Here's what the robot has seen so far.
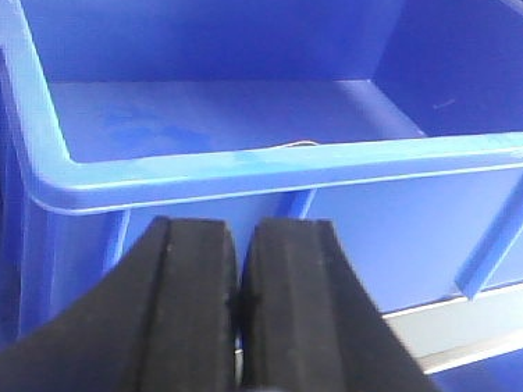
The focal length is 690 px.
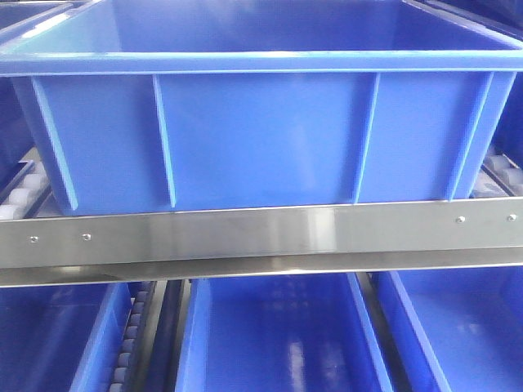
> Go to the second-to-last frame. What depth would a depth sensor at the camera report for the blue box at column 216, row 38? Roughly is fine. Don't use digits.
Sixty-seven centimetres
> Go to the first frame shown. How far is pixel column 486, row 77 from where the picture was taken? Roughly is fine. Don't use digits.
Sixty-five centimetres
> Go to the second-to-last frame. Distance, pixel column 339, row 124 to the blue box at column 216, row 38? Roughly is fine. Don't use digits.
Fifteen centimetres
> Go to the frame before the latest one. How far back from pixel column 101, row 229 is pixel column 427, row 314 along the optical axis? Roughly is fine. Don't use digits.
Twenty-four centimetres
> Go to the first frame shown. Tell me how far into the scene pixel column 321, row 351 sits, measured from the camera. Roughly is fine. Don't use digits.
Eight centimetres
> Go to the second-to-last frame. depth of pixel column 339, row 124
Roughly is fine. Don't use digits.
Seventy centimetres
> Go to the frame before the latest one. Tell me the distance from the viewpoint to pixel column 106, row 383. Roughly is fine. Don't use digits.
Seven centimetres
